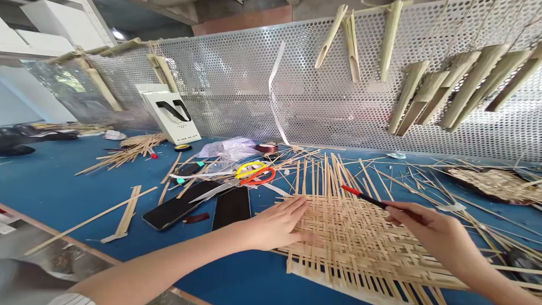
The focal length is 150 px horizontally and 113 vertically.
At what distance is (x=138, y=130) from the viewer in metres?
1.124

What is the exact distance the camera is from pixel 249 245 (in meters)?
0.219

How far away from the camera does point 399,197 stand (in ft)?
1.105

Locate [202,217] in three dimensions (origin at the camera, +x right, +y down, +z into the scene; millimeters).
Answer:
(-146, 186, 323)

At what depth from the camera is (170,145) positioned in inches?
30.31

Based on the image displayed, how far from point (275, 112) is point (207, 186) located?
0.431m

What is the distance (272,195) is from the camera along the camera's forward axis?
1.195ft

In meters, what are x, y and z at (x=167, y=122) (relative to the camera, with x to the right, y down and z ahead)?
(-0.435, -0.169, 0.656)

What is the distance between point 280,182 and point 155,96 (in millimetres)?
628

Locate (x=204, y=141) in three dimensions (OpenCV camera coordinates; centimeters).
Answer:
(-34.9, -7.6, 80.1)

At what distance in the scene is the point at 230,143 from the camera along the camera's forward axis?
0.555 meters

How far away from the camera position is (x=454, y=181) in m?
0.377

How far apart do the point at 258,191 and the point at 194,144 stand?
21.27 inches

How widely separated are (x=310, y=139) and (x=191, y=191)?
19.99 inches

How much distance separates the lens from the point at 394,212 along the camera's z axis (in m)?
0.231

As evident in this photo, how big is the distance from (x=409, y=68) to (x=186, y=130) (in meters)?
0.853

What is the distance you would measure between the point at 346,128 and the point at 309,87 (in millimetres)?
271

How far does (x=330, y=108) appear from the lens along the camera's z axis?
618 mm
